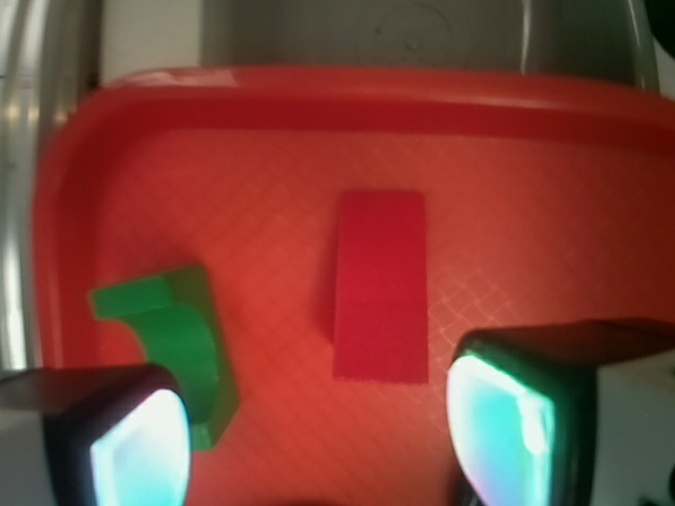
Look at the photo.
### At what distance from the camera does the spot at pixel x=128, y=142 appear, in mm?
132 mm

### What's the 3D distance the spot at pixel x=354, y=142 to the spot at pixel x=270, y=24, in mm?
59 mm

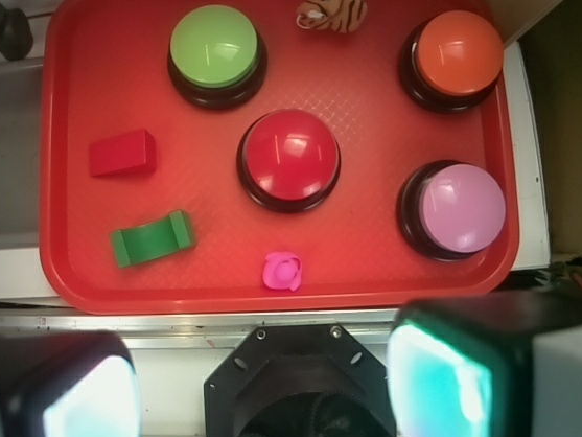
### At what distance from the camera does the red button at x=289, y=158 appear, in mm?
275 mm

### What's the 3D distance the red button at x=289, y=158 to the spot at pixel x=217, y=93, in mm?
84 mm

